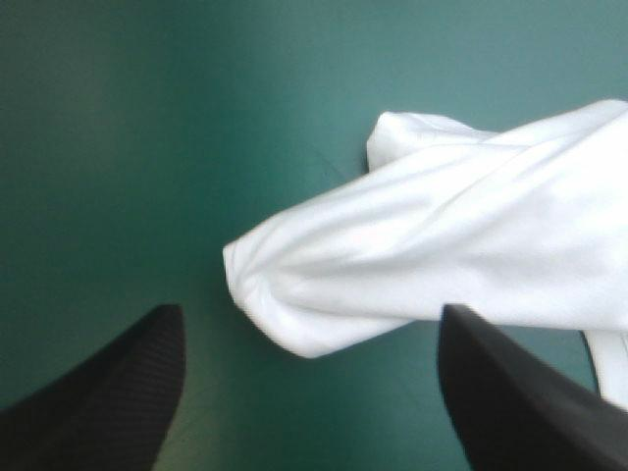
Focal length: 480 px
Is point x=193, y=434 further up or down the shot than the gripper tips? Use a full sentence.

Point x=193, y=434 is further down in the shot.

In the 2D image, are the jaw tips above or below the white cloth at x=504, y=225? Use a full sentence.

The jaw tips appear below the white cloth at x=504, y=225 in the 2D image.

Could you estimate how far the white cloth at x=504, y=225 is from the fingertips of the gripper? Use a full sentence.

The gap between the jaw tips and the white cloth at x=504, y=225 is about 13.5 cm.

